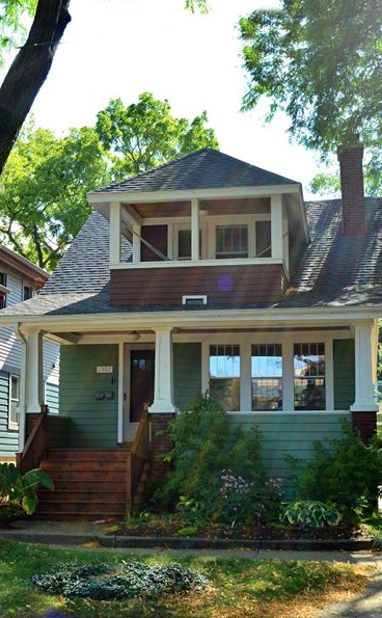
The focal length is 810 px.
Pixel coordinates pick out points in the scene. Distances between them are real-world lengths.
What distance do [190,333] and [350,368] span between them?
323cm

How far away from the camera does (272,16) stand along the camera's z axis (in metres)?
17.9

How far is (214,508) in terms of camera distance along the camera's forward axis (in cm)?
1259

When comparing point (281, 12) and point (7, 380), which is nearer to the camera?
point (281, 12)

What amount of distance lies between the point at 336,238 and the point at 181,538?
9175 mm

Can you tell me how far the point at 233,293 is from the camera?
1547 cm

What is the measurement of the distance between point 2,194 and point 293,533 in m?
27.1

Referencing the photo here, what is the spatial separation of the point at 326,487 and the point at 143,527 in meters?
2.89

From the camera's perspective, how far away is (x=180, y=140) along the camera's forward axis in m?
35.6

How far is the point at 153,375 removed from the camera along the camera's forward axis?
55.4 feet

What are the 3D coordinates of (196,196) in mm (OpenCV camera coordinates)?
(108, -2122, 15423)

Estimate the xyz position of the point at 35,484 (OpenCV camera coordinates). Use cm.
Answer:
(-250, 282, 1314)

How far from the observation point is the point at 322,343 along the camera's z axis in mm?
16029

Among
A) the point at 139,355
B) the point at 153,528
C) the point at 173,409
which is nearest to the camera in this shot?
the point at 153,528

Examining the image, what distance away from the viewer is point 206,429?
13.7 meters

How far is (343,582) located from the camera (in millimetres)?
8641

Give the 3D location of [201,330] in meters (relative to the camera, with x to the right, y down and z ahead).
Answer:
(0.22, 0.43, 16.25)

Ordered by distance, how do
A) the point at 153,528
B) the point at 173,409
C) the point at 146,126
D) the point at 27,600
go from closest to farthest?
the point at 27,600, the point at 153,528, the point at 173,409, the point at 146,126

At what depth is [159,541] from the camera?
450 inches

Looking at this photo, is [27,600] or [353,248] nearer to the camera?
[27,600]

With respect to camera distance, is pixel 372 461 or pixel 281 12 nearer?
pixel 372 461

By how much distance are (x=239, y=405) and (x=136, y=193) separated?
459cm

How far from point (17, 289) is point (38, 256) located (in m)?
11.8
